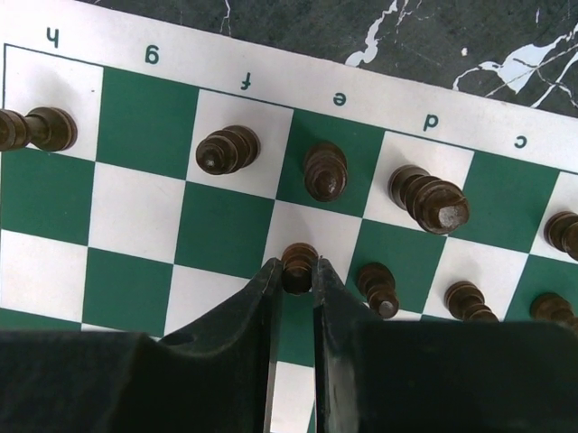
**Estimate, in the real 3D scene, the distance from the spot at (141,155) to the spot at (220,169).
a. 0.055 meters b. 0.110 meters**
a

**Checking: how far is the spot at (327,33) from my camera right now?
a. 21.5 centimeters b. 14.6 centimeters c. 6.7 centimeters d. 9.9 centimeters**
b

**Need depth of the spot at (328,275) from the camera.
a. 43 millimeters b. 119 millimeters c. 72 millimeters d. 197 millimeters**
b

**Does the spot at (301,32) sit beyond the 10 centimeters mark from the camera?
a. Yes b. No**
a

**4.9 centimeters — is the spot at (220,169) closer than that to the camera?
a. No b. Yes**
a

